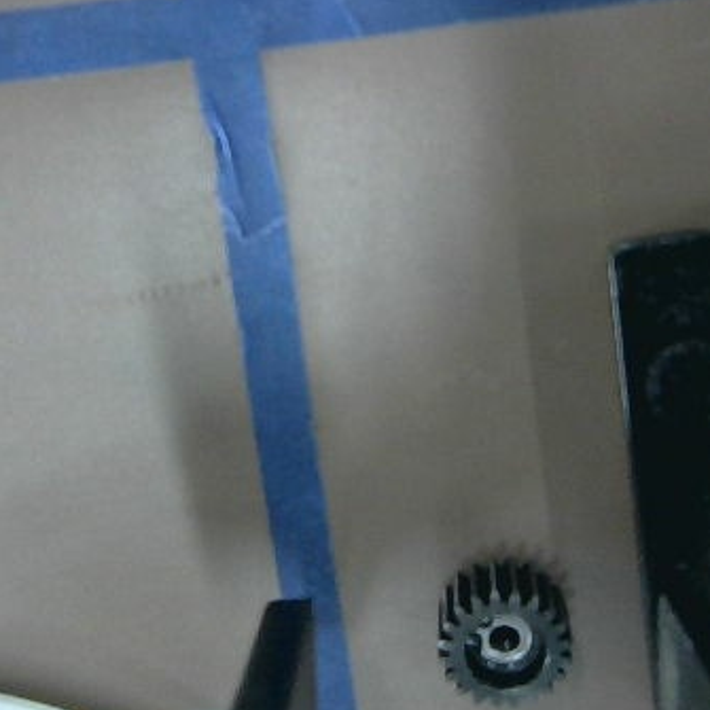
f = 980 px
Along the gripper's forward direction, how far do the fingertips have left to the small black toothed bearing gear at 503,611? Looks like 1.3 centimeters.
